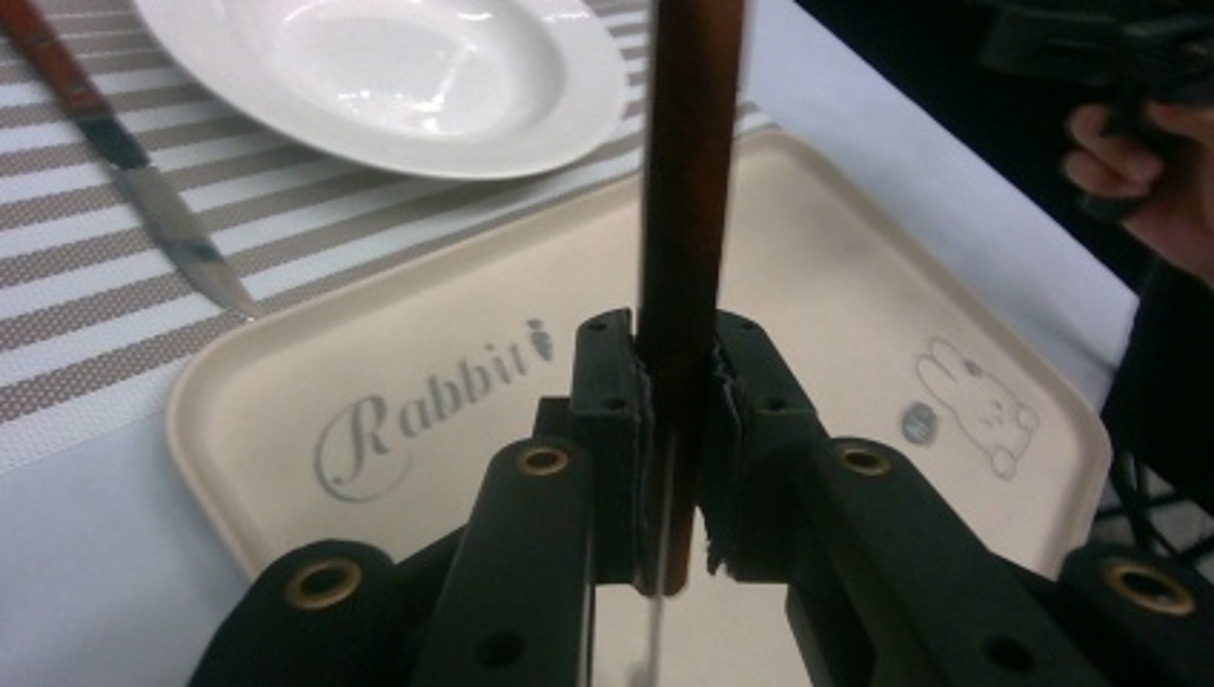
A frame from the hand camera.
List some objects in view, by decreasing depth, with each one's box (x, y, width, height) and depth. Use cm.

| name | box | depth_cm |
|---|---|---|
| white plate | [135, 0, 492, 177] | 30.2 |
| beige rectangular tray | [166, 132, 942, 440] | 20.8 |
| striped placemat | [0, 0, 647, 475] | 19.2 |

